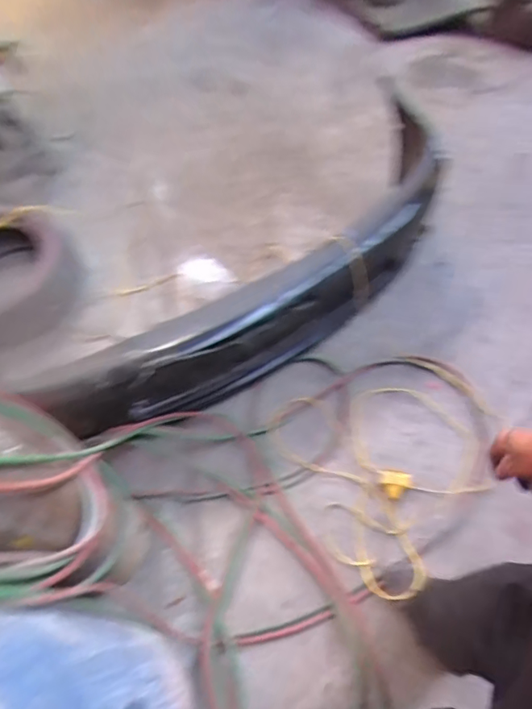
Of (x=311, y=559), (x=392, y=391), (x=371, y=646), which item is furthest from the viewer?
(x=392, y=391)

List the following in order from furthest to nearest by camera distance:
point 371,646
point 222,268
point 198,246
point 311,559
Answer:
1. point 198,246
2. point 222,268
3. point 311,559
4. point 371,646

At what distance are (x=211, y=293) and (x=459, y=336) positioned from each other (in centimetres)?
81.5

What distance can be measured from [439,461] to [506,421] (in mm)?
243

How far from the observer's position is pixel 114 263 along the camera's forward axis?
1790mm

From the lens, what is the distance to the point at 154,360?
115.2 cm

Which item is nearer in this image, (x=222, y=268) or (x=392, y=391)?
(x=392, y=391)

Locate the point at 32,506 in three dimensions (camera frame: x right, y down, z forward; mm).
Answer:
(-401, 261, 814)

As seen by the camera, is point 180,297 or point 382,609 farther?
point 180,297

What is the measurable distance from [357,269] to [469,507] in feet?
2.33

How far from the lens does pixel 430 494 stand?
125.6cm

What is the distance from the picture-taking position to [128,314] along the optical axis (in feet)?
5.56

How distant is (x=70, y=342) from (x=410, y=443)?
112.2 centimetres

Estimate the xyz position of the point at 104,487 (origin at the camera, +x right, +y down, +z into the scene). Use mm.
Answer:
(-351, 290, 1030)

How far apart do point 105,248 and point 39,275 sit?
0.27 meters

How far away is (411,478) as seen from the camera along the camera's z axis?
4.177 ft

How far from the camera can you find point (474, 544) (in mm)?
1236

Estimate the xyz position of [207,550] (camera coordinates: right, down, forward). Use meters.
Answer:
(-0.155, 0.522, 1.261)

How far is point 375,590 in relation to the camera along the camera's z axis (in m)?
1.16

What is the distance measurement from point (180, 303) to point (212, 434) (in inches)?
21.50

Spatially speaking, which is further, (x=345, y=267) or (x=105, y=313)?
(x=105, y=313)

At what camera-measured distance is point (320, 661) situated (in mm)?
1106

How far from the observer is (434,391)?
1.39 m
